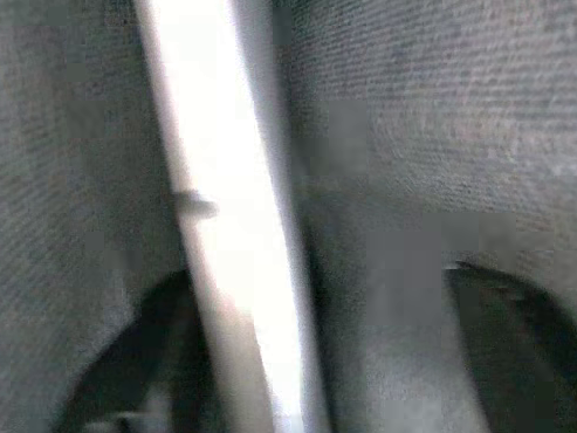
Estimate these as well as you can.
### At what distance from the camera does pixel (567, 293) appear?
~0.075 m

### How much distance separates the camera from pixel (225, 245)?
~0.073 m

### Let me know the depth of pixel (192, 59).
~0.068 m

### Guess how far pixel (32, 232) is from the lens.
~0.068 m

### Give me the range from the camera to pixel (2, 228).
~0.064 m

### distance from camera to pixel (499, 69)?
~0.077 m

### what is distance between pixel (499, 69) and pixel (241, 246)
~0.052 m

